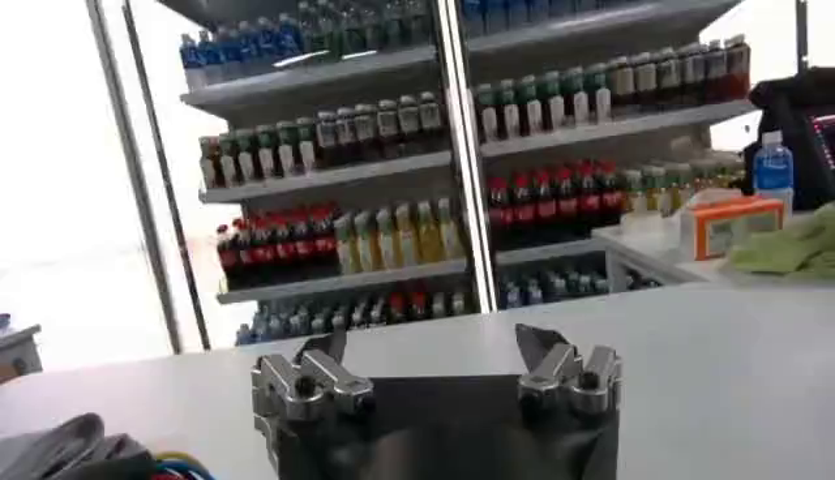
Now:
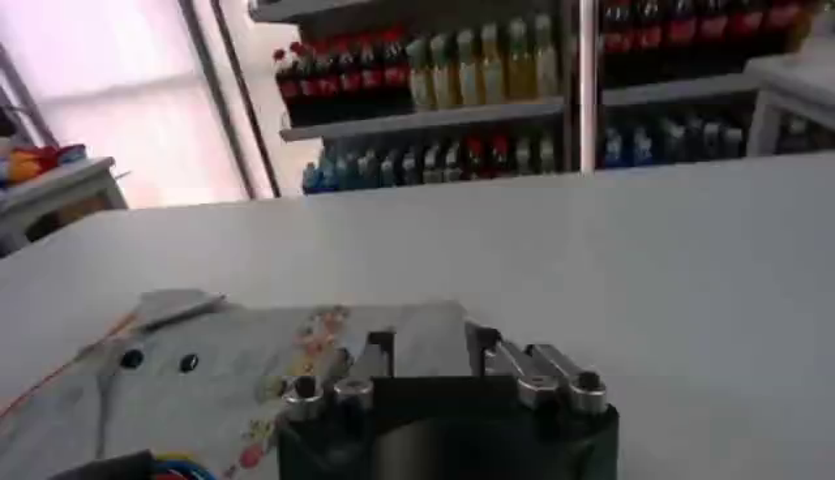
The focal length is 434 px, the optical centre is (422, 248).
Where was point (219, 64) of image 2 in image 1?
[163, 238]
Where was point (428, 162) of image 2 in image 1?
[355, 318]
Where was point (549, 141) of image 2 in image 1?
[460, 295]
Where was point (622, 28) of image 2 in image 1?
[504, 207]
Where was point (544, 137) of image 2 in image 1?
[456, 291]
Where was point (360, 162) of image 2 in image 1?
[292, 320]
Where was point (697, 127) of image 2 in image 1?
[574, 278]
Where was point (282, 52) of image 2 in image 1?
[225, 227]
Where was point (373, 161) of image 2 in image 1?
[305, 318]
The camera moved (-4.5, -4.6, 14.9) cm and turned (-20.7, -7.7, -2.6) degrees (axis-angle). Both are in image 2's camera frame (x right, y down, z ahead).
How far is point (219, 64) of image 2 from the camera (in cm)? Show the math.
In image 1: (163, 238)
Lens distortion: small
Without the rotation = (163, 238) rotated by (20.7, 7.7, 2.6) degrees = (225, 68)
Parallax in x = 225 - 219 = 6 px, too small to triangulate
Depth by eye ≈ 203.7 cm
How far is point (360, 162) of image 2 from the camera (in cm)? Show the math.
In image 1: (292, 320)
Lens distortion: small
Without the rotation = (292, 320) rotated by (20.7, 7.7, 2.6) degrees = (354, 157)
Parallax in x = 354 - 360 = -6 px, too small to triangulate
Depth by eye ≈ 142.4 cm
